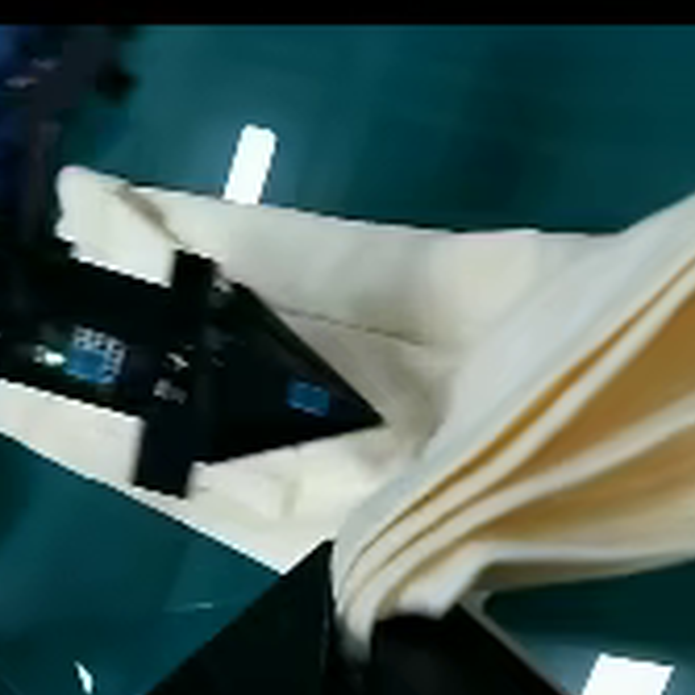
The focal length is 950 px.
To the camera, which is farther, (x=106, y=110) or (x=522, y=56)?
(x=106, y=110)

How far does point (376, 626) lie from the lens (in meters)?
0.13

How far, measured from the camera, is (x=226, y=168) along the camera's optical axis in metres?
0.57

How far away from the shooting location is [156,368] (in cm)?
32.4

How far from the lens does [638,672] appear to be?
1.248 feet

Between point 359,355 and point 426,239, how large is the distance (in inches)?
2.51

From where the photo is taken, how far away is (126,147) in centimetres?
63.5

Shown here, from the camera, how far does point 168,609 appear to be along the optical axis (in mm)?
553

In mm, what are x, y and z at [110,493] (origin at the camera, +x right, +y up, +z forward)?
(-153, -94, 603)

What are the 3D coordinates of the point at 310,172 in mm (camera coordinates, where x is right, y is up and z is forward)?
(-21, 94, 526)

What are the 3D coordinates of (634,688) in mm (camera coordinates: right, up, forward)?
(116, -137, 381)

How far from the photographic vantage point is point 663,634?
37.5cm

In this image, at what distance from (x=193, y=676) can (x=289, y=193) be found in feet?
1.45

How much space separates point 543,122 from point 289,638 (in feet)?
1.17

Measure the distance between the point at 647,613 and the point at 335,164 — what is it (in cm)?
27.4

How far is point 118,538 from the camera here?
0.59 metres

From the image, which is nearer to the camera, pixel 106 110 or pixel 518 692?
pixel 518 692

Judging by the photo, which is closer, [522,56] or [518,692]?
[518,692]

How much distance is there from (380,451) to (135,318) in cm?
15.7

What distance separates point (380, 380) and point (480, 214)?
0.09m

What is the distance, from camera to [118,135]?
643 mm

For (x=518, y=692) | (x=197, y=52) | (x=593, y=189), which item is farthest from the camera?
(x=197, y=52)

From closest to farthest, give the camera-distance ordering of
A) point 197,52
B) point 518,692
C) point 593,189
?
point 518,692
point 593,189
point 197,52
